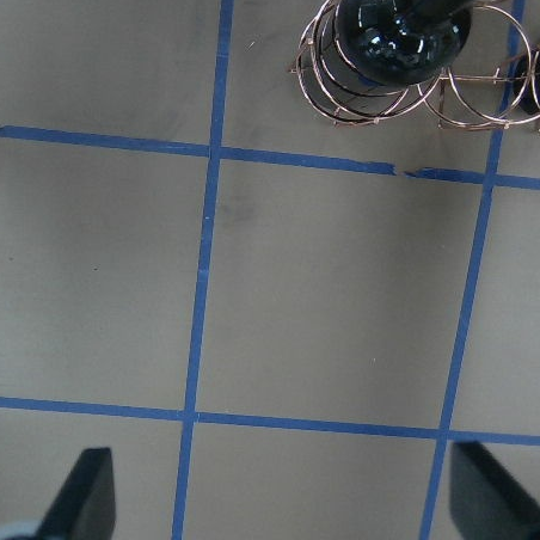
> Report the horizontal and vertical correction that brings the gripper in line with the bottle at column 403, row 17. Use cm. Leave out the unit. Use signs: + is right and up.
(+7.0, +16.5)
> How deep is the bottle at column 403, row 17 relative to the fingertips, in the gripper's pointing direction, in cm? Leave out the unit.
12.9
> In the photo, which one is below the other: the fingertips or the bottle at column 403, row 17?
the fingertips
